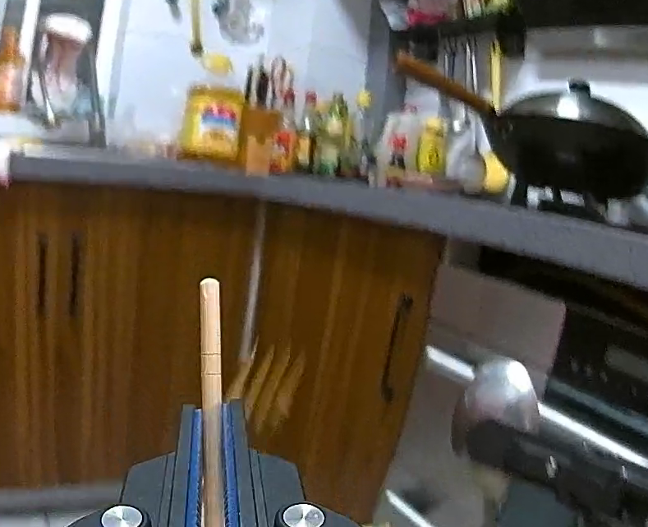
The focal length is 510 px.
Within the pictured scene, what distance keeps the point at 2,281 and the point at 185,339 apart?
0.385m

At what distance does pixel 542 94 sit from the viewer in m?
0.738

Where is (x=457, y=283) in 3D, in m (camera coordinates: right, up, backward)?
(0.169, -0.023, -0.625)

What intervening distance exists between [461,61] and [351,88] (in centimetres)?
35.9

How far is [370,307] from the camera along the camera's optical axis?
0.755 metres

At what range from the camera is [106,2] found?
1.384m

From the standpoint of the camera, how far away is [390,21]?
1.309 m

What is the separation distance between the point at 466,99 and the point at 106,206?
0.634 meters

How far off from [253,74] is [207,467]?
1407 millimetres

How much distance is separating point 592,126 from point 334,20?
3.155ft

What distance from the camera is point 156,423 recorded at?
0.995 m

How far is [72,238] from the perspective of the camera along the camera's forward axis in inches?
32.21

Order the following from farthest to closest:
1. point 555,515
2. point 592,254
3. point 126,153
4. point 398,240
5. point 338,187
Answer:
point 126,153 → point 338,187 → point 398,240 → point 555,515 → point 592,254

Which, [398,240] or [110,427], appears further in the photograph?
[110,427]

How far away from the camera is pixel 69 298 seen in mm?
834

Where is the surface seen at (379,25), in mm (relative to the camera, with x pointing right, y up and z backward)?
(197, 724, -1437)

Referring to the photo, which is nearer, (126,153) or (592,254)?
(592,254)

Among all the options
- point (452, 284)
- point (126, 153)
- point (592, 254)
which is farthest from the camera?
point (126, 153)

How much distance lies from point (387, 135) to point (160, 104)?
2.116ft

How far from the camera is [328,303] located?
2.741 ft

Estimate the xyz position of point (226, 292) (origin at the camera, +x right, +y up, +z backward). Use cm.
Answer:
(-19.9, -5.8, -102.1)

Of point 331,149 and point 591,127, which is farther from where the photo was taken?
point 331,149

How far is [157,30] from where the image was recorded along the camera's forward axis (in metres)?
1.339
